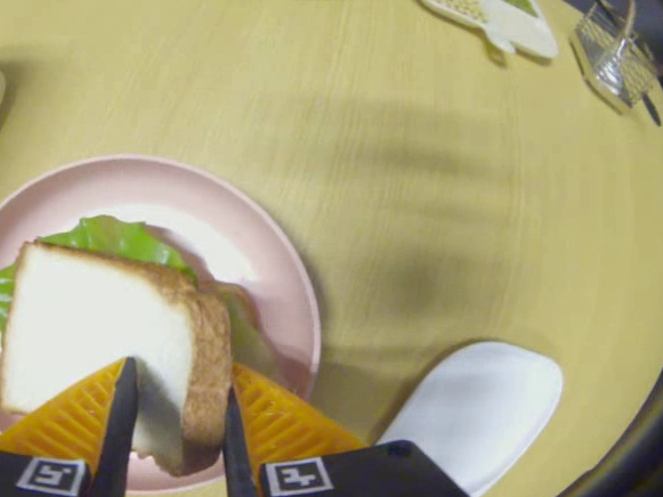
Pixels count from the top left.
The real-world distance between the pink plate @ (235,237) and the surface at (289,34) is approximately 18 cm.
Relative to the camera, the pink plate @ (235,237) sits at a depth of 19 cm.
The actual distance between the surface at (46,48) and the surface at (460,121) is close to 34 cm.
